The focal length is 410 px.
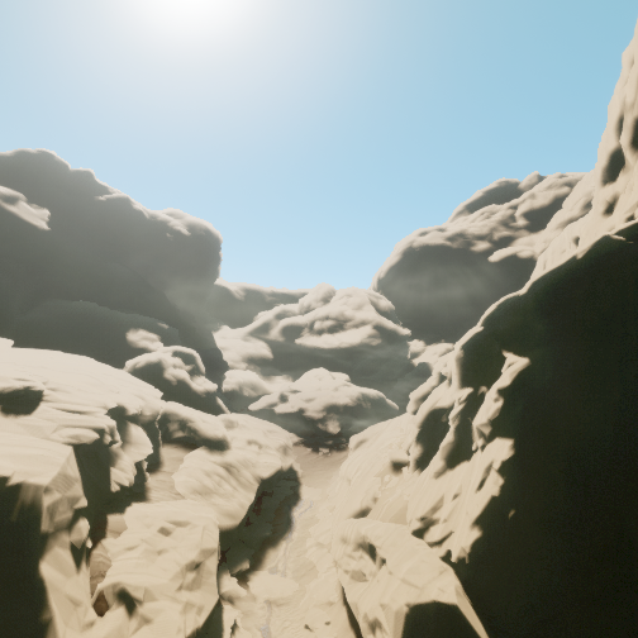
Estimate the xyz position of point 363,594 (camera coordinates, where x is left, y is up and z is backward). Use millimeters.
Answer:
(-2044, -12305, -17367)

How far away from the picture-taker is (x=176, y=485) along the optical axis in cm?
2519

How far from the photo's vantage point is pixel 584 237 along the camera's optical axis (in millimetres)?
25421

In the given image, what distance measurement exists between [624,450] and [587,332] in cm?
486

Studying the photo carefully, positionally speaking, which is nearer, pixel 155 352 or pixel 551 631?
pixel 551 631

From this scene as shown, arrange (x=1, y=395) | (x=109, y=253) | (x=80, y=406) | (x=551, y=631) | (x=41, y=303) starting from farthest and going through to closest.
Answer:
(x=109, y=253) > (x=41, y=303) > (x=80, y=406) > (x=1, y=395) > (x=551, y=631)

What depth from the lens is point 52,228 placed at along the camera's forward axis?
5343cm

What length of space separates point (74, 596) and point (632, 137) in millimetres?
35317

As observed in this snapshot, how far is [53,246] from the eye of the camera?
171 feet

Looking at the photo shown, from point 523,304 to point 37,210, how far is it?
57.3m

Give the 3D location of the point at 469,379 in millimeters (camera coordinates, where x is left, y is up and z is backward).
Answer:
(-7787, -3136, -20172)

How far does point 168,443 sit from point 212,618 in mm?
14783

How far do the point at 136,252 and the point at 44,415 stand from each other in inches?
1926

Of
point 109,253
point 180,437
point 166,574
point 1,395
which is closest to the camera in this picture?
point 166,574

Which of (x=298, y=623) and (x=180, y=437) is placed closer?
(x=298, y=623)

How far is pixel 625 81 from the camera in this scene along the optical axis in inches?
929

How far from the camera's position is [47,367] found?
959 inches

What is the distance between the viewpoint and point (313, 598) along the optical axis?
21.3m

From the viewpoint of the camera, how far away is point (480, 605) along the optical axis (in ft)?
48.3

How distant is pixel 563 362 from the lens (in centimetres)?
1494

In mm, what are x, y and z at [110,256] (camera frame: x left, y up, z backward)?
(29247, 8685, -60799)

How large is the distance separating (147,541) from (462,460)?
1499 centimetres

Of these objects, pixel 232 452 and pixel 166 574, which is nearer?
pixel 166 574
